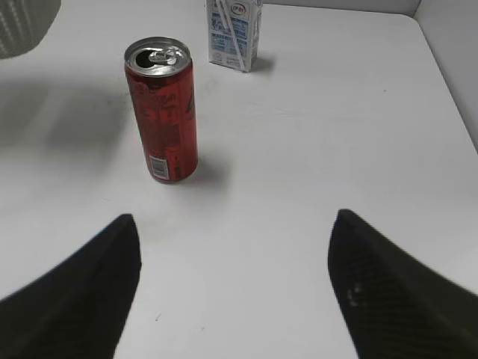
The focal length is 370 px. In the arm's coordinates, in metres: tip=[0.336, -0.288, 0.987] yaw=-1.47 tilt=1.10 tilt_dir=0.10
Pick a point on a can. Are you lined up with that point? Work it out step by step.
Can: at (158, 63)
Going straight down, the gripper lands: below the image
Gap right in the image ≈ -0.057 m
Gap up in the image ≈ 0.190 m
Image right, in the arm's axes = (cos(yaw), sin(yaw)) = (cos(-1.47), sin(-1.47)) = (0.101, -0.995)
Image up, in the arm's axes = (-sin(yaw), cos(yaw)) = (0.995, 0.101)
Move = gap right * image right + gap up * image up = -0.057 * (0.101, -0.995) + 0.190 * (0.995, 0.101) = (0.183, 0.076) m
Goal = tip + move = (0.336, -0.288) + (0.183, 0.076) = (0.519, -0.212) m
Distance to move = sqrt(0.183^2 + 0.076^2) = 0.198 m
Lined up (within 0.02 m)? 0.198 >= 0.02, so no
